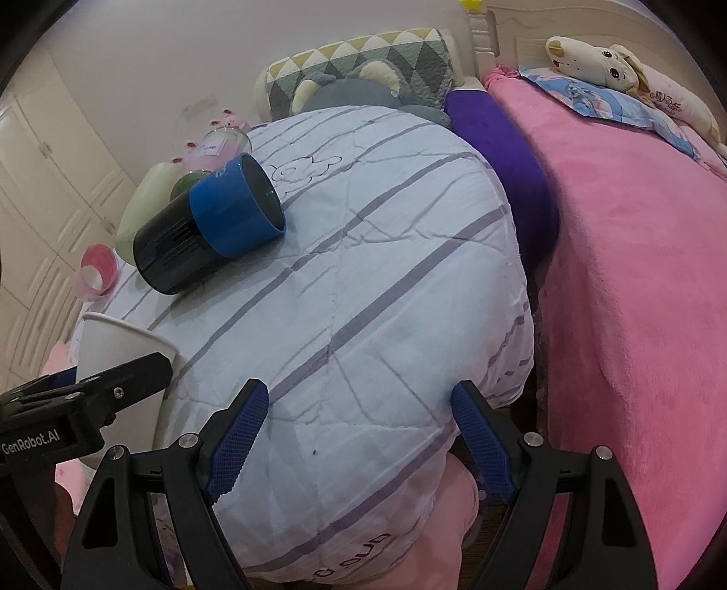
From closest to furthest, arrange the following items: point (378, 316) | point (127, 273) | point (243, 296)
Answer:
point (378, 316) → point (243, 296) → point (127, 273)

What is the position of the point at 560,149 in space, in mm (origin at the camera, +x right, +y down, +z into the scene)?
(410, -329, 387)

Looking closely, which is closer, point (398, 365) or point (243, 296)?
point (398, 365)

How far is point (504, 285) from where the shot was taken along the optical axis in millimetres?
139

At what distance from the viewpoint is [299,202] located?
202mm

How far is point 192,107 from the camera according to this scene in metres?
0.953

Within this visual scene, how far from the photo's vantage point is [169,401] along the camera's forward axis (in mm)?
141

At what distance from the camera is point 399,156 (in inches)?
7.89

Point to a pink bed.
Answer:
(636,272)

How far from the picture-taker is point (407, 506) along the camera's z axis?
0.111 m

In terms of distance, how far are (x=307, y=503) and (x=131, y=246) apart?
270 millimetres

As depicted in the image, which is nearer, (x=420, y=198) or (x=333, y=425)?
(x=333, y=425)

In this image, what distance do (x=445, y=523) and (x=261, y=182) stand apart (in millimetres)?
312

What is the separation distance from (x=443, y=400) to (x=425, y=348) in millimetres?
24

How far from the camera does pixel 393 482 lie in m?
0.101

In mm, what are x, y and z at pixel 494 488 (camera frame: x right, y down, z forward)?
(42, 55, 66)

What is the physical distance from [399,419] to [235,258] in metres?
0.153

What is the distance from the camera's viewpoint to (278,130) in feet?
1.087
